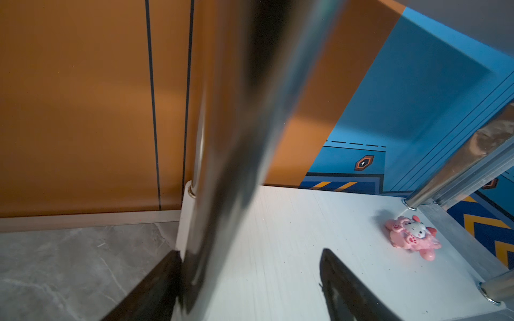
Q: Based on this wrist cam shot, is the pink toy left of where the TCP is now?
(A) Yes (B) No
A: B
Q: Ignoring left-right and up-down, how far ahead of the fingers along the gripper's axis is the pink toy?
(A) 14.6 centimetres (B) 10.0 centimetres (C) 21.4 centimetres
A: A
